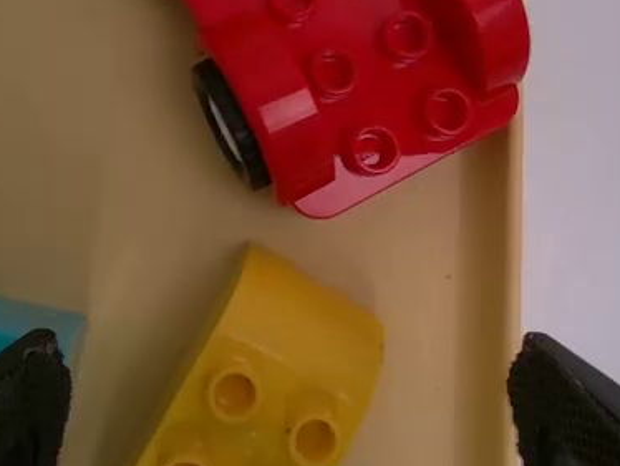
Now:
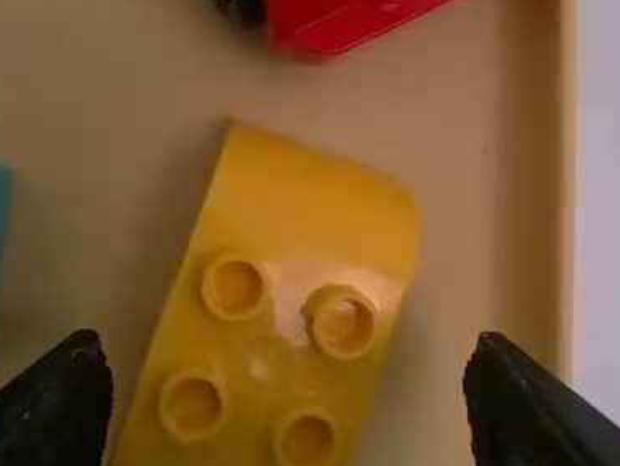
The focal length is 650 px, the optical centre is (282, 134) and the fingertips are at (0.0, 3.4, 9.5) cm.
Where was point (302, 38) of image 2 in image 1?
[299, 207]
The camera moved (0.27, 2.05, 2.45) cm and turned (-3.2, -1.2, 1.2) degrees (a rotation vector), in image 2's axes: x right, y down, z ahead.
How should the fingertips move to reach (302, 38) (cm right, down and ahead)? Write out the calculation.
In image 1: (299, 207)
Lens distortion: small
Without the rotation = (299, 207) rotated by (3.2, 1.2, -1.2) degrees = (314, 170)
Parallax in y = 170 - 38 = 132 px
Pixels from centre = 170 - 134 = 36 px
Depth = (focal length * move down - pixels from centre * move ahead) / parallax = (650 * 2.05 - 36 * 2.45) / 132 = (1332.5 - 88.2) / 132 = 1244.3 / 132 = 9.4 cm
Right of the camera = (x - centre x) * depth / focal length = (302 - 282) * 9.4 / 650 = 0.3 cm
Down from the camera = (y - centre y) * depth / focal length = (38 - 134) * 9.4 / 650 = -1.4 cm
Offset = (right, down, depth) - fingertips = (0.3, -1.4, 9.4) - (0.0, 3.4, 9.5) = (0.3, -4.8, -0.1) cm
Would closing now pinch that exact spot? no
